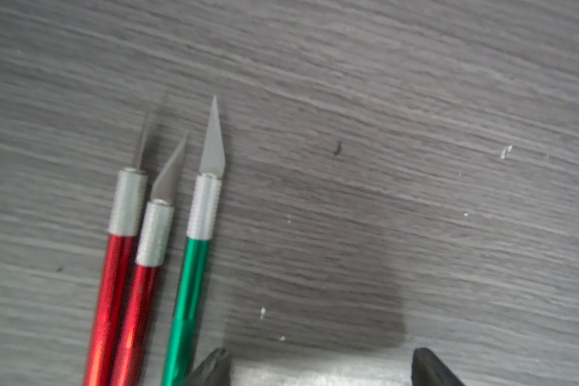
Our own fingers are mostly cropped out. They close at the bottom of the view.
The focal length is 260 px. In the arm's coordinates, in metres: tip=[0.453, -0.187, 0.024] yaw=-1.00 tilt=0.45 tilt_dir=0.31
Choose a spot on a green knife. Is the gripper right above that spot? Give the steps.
Green knife: at (180, 347)
Spot straight below the gripper: (315, 360)
Error right in the picture ≈ -0.048 m
Error up in the picture ≈ 0.009 m
Picture right, in the arm's axes = (cos(yaw), sin(yaw)) = (cos(-1.00), sin(-1.00)) = (0.540, -0.841)
Picture up, in the arm's axes = (-sin(yaw), cos(yaw)) = (0.841, 0.540)
Move = error right · picture right + error up · picture up = -0.048 · (0.540, -0.841) + 0.009 · (0.841, 0.540) = (-0.018, 0.045) m
Target = tip + move = (0.453, -0.187) + (-0.018, 0.045) = (0.435, -0.142) m
Length of the move = √((-0.018)² + 0.045²) = 0.048 m
Lined up (within 0.02 m)? 0.048 ≥ 0.02, so no
